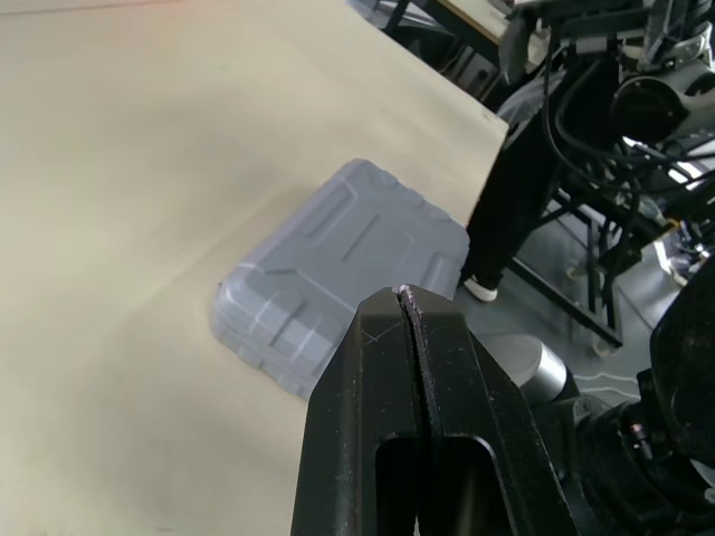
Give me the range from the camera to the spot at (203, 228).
Approx. 27.6 cm
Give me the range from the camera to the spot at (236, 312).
Approx. 22.0 cm
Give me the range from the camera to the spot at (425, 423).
Approx. 5.8 cm
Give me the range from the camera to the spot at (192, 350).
Approx. 22.8 cm
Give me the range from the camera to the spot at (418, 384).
Approx. 6.3 cm
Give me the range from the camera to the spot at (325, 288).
Approx. 24.1 cm
